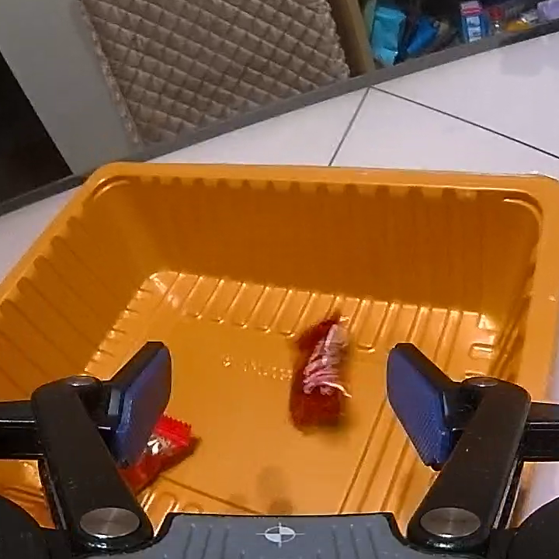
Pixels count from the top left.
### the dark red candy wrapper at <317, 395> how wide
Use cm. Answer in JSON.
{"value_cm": 2.2}

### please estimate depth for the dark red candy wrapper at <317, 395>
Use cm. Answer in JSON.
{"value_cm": 24.8}

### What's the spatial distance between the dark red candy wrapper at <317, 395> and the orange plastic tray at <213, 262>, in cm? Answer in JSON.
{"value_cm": 11.8}

